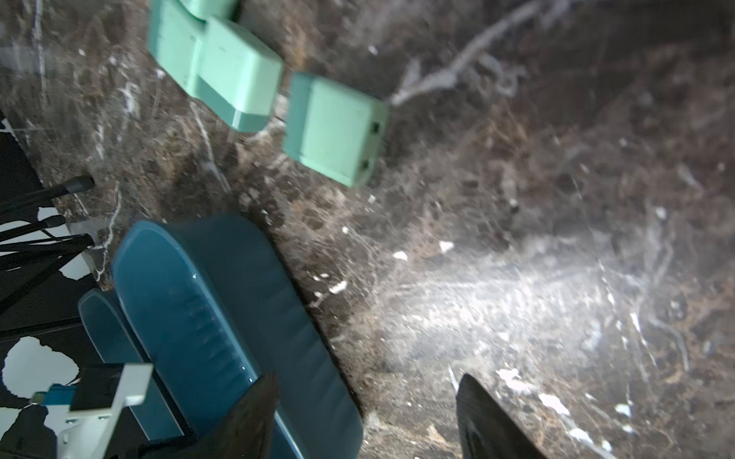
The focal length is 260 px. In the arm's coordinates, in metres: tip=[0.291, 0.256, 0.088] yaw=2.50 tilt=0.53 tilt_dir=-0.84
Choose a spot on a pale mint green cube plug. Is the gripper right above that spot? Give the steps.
Pale mint green cube plug: at (241, 67)
Spot straight below the gripper: (427, 282)
Gap right in the picture ≈ -0.104 m
Gap up in the picture ≈ 0.109 m
Picture right, in the arm's axes = (cos(yaw), sin(yaw)) = (cos(2.50), sin(2.50)) = (-0.801, 0.598)
Picture up, in the arm's axes = (-sin(yaw), cos(yaw)) = (-0.598, -0.801)
Move = gap right × picture right + gap up × picture up = -0.104 × (-0.801, 0.598) + 0.109 × (-0.598, -0.801) = (0.018, -0.150) m
Target = tip + move = (0.291, 0.256) + (0.018, -0.150) = (0.309, 0.106) m
Distance to move = √(0.018² + (-0.150)²) = 0.151 m
Lined up (within 0.02 m)? 0.151 ≥ 0.02, so no
